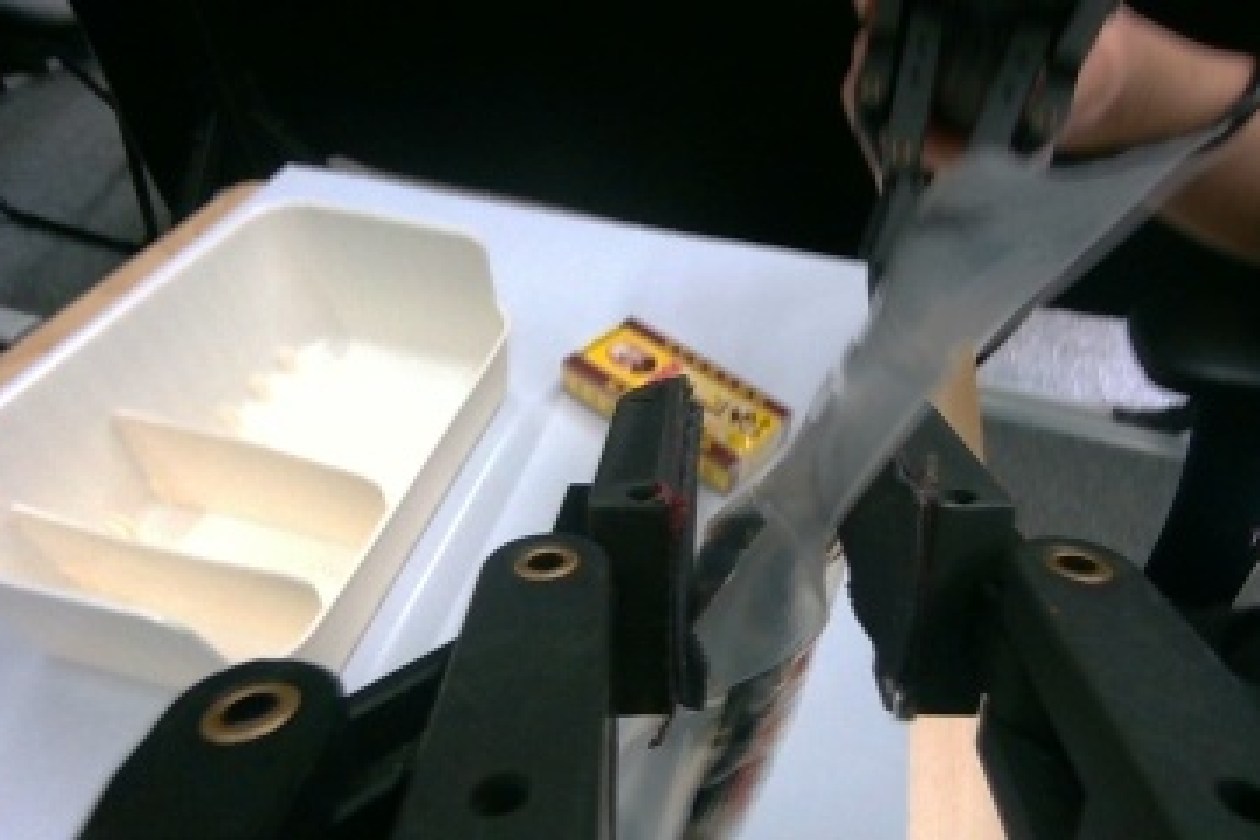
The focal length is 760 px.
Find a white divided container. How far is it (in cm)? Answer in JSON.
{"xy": [208, 463], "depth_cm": 33.1}
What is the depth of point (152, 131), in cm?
133.3
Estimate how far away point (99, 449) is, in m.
0.324
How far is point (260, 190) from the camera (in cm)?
58.8
